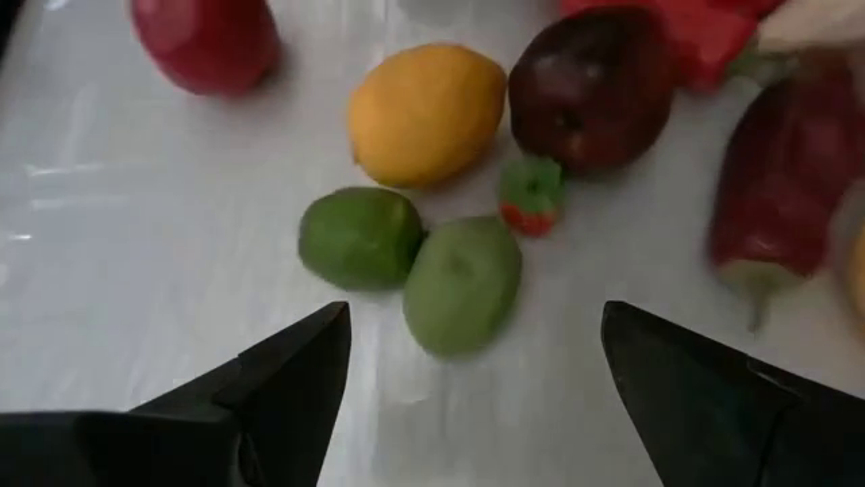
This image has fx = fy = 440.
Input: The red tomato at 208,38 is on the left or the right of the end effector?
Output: left
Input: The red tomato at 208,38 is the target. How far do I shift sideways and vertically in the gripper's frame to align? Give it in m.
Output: 0.121 left; 0.079 up
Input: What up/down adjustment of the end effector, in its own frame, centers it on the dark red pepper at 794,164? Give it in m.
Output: 0.028 up
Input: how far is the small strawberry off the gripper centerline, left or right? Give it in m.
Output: 0.030 right
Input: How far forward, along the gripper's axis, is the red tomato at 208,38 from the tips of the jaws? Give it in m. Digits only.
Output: 0.135
